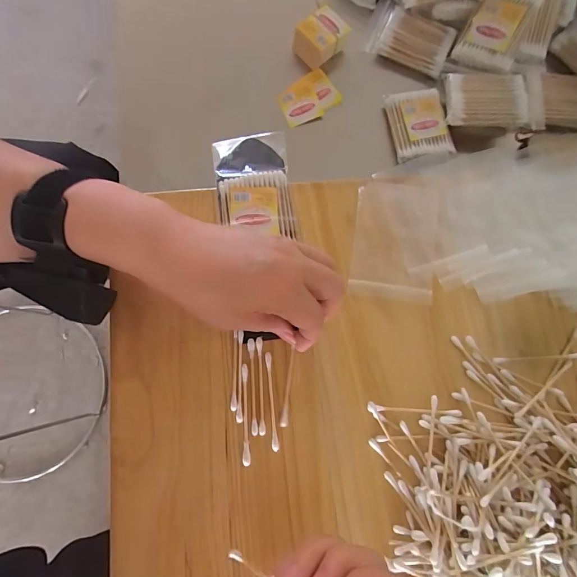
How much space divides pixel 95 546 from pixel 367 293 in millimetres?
389

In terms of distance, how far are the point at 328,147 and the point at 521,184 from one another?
19.6cm

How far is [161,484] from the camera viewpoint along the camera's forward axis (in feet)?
0.887

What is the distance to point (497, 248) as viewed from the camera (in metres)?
0.307

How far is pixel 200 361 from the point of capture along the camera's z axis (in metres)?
0.290

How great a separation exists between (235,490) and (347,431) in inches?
3.66

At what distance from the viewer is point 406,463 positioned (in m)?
0.276

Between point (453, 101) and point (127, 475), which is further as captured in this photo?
point (453, 101)

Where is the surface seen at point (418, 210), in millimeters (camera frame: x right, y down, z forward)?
(113, -67, 318)

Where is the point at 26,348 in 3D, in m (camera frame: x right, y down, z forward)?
(-0.553, 0.127, 0.776)

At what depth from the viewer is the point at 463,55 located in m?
0.383

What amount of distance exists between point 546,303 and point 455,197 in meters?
0.115

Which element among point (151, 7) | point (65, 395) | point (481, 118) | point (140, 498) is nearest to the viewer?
point (140, 498)

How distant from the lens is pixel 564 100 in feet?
1.248

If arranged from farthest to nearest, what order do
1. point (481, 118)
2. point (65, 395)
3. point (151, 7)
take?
1. point (151, 7)
2. point (65, 395)
3. point (481, 118)

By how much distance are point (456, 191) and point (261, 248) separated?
19.4cm

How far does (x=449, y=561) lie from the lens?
9.46 inches

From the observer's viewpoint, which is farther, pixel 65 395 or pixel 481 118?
pixel 65 395

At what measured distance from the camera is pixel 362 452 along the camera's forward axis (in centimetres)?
27.8

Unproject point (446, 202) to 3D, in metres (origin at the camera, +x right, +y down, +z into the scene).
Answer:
(0.137, -0.074, 0.320)

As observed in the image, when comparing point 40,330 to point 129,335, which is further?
point 40,330

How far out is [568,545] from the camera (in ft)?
0.826

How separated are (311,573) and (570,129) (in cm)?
46.6
